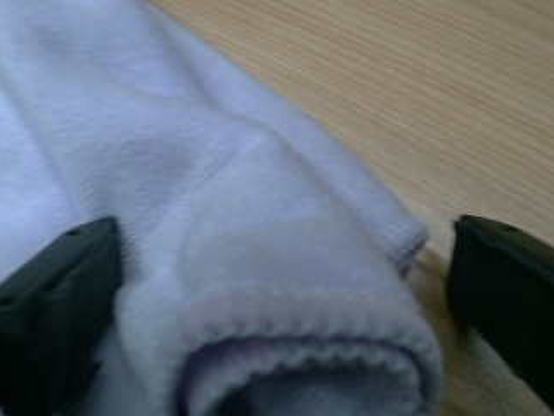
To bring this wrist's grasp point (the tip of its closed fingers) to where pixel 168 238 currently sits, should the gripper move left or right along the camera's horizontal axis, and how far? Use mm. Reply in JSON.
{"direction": "left", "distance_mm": 28}

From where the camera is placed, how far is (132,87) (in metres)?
0.108

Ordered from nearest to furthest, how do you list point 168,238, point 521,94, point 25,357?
point 25,357 → point 168,238 → point 521,94

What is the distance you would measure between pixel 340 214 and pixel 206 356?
0.043 metres

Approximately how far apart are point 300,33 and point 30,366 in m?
0.132

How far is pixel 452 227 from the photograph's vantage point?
0.113 m

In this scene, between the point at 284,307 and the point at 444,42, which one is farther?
the point at 444,42

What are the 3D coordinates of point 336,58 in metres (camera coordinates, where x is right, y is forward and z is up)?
(0.021, 0.137, 0.054)

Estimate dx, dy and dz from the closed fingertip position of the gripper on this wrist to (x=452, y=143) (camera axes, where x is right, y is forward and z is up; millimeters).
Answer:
(54, 10, 27)

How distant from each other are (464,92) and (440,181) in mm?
34

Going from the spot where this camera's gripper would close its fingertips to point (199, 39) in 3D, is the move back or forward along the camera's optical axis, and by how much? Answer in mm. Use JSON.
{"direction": "forward", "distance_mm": 27}

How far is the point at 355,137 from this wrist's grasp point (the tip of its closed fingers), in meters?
0.040

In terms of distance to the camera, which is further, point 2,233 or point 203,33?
point 203,33

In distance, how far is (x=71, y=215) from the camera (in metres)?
0.098

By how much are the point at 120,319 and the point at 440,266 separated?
0.079 meters

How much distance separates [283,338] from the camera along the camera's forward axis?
0.067 metres

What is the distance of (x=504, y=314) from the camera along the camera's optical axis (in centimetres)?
7.4

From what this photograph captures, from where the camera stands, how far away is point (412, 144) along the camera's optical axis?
123 millimetres

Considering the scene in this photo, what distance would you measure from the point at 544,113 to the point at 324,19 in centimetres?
8.1

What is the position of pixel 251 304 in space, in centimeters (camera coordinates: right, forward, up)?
(-0.5, 6.8, -1.7)

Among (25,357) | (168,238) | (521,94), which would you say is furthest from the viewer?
(521,94)

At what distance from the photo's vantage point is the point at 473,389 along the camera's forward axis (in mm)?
99

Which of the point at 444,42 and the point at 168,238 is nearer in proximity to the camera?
the point at 168,238

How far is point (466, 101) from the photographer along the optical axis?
0.419ft

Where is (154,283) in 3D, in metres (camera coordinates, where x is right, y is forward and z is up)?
(-0.029, 0.086, -0.018)

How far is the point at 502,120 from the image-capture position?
0.409 feet

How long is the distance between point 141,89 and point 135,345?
71mm
